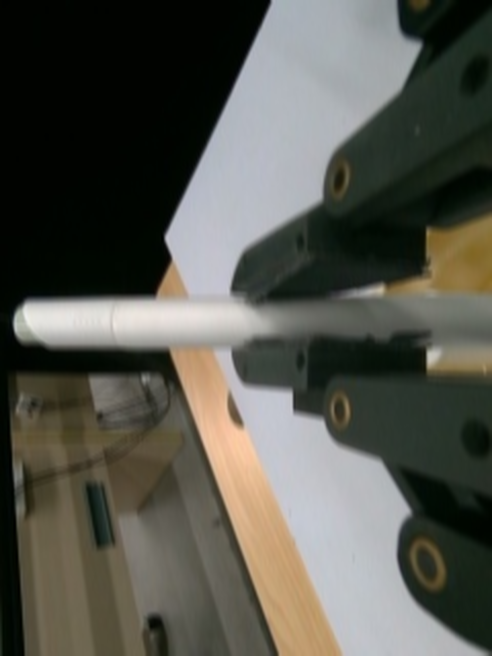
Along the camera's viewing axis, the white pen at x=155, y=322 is 4.0 inches out.
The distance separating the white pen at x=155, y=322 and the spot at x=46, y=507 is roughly 55.4 inches.
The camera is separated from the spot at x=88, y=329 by 4.6 inches.
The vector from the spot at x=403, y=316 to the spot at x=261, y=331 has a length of 1.2 inches.
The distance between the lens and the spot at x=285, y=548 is 14.3 inches.
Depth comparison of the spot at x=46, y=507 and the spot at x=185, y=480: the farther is the spot at x=185, y=480.
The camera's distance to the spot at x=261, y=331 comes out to 3.8 inches.
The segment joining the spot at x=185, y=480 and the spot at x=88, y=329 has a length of 66.2 inches.
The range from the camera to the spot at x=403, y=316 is 3.6 inches.
